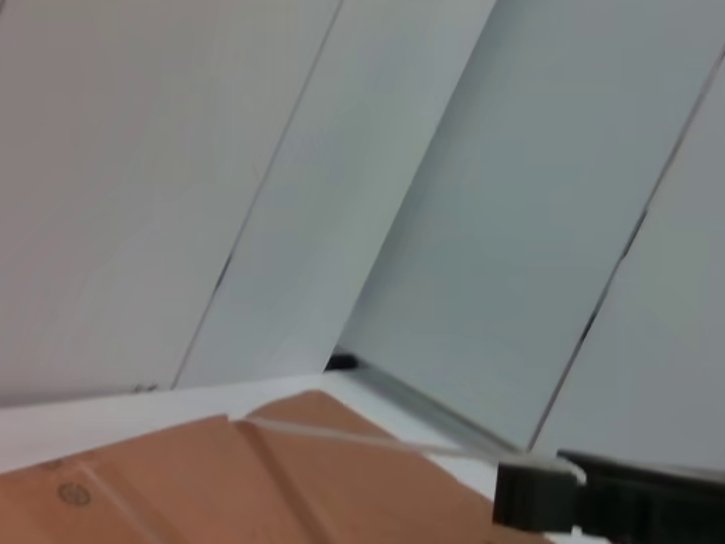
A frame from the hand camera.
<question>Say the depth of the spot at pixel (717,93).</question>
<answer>about 119.4 centimetres</answer>
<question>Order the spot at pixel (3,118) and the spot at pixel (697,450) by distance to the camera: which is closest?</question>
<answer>the spot at pixel (3,118)</answer>
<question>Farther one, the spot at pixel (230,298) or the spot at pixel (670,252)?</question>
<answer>the spot at pixel (670,252)</answer>
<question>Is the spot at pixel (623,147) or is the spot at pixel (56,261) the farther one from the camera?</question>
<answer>the spot at pixel (623,147)</answer>
